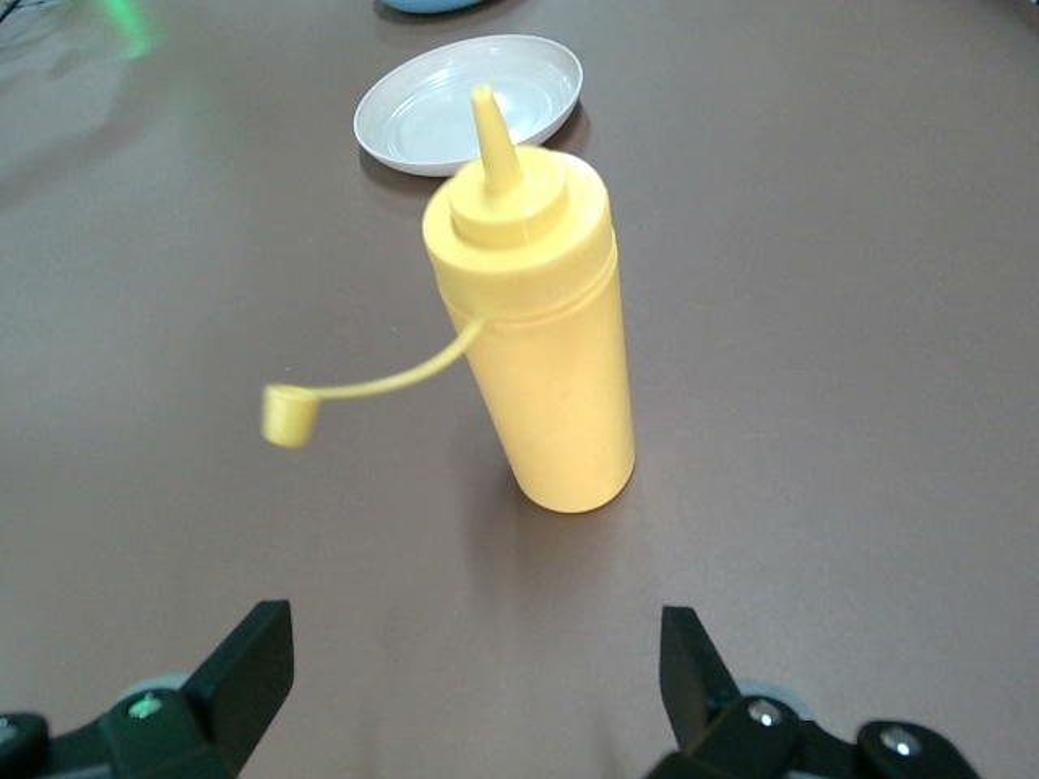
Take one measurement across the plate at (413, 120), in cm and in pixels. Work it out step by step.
Real span ≈ 19.9 cm
Opposite edges: (359, 141), (580, 63)
Span in pixels = √((580 - 359)² + (141 - 63)²) = 234 px
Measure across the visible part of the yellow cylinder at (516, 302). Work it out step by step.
Real span ≈ 5.7 cm
Opposite edges: (450, 314), (619, 284)
Span in pixels = √((619 - 450)² + (314 - 284)²) = 172 px
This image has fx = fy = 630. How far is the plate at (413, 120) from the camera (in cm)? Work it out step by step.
Distance from the camera = focal length × real span / span in pixels = 630 × 19.9 / 234 = 53.6 cm
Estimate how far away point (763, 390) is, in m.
0.332
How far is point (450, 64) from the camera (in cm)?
58.6
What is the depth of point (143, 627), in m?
0.320
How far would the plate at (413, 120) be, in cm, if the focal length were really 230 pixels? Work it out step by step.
Distance from the camera = focal length × real span / span in pixels = 230 × 19.9 / 234 = 19.6 cm
